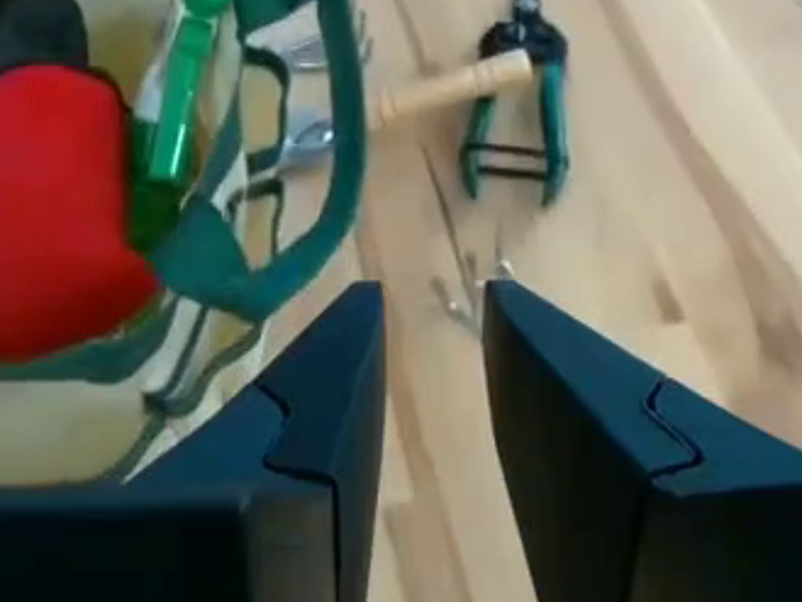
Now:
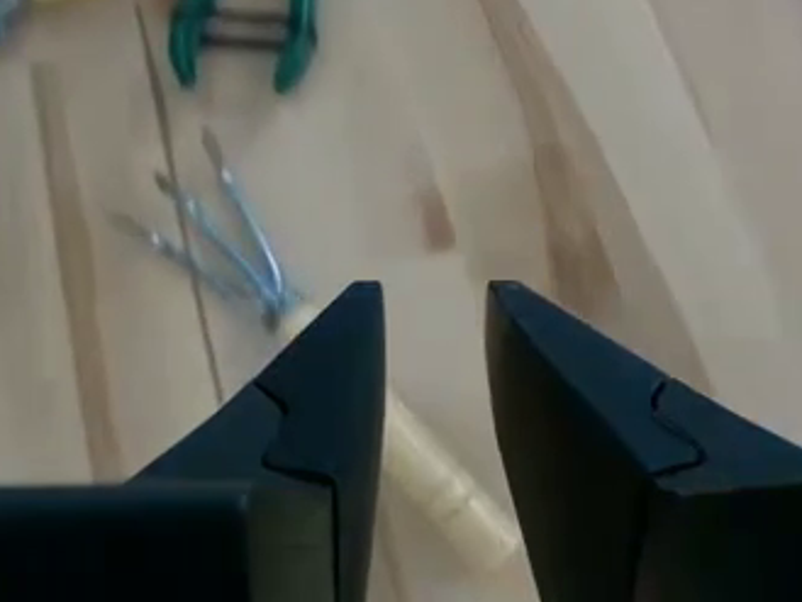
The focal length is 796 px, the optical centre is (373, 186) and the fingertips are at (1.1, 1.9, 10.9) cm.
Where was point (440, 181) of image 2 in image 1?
[666, 273]
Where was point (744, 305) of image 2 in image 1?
out of view
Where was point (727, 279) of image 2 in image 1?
out of view
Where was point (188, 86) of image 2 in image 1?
[473, 198]
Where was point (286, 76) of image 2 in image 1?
[549, 195]
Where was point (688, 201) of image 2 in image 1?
out of view
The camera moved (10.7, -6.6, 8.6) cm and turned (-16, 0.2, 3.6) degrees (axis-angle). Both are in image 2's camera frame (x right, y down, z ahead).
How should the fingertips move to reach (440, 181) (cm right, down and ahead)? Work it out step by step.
In image 1: (666, 273)
Lens distortion: small
Without the rotation = (666, 273) rotated by (16, -0.2, -3.6) degrees = (664, 30)
Parallax in x = 664 - 440 = 224 px
Pixels from centre = 664 - 373 = 291 px
Depth = (focal length * move right - pixels from centre * move ahead) / parallax = (796 * 10.7 - 291 * 8.6) / 224 = (8517.2 - 2502.6) / 224 = 6014.6 / 224 = 26.9 cm
Right of the camera = (x - centre x) * depth / focal length = (440 - 373) * 26.9 / 796 = 2.3 cm
Down from the camera = (y - centre y) * depth / focal length = (181 - 186) * 26.9 / 796 = -0.2 cm
Offset = (right, down, depth) - fingertips = (2.3, -0.2, 26.9) - (1.1, 1.9, 10.9) = (1.2, -2.1, 16.0) cm
If I closed now, would that point be between the fingertips? no
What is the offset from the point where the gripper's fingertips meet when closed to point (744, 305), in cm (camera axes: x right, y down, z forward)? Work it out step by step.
In image 1: out of view, so can't triangulate
Estimated depth: about 24.4 cm
Right of the camera = (x - centre x) * depth / focal length = (744 - 373) * 24.4 / 796 = 11.4 cm
Down from the camera = (y - centre y) * depth / focal length = (305 - 186) * 24.4 / 796 = 3.6 cm
Offset = (right, down, depth) - fingertips = (11.4, 3.6, 24.4) - (1.1, 1.9, 10.9) = (10.3, 1.7, 13.5) cm
If I closed now, would that point be between the fingertips? no
